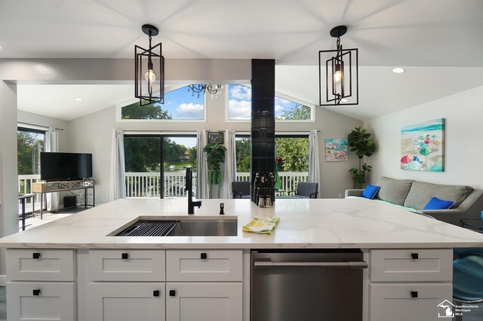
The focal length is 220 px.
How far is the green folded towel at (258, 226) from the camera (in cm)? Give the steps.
Opposite edges: (243, 225), (276, 226)
Actual size ≈ 20.9 cm
Size in the image = √((276 − 243)² + (226 − 225)²) = 33 px
Depth = focal length × actual size ÷ size in the image = 220 × 20.9 ÷ 33 = 139.3 cm
